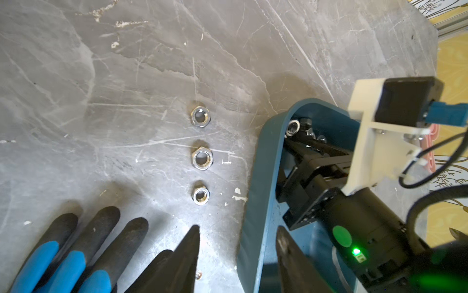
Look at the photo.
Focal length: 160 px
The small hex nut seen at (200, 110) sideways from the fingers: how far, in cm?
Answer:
left: 4.0 cm
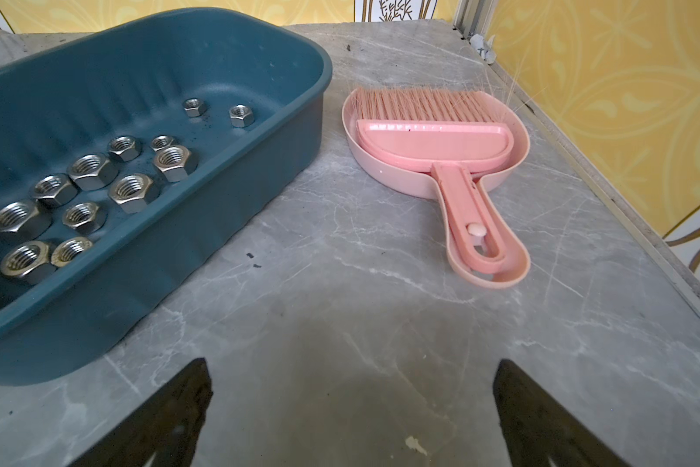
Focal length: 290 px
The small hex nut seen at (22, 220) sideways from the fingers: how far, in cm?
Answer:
left: 20.0 cm
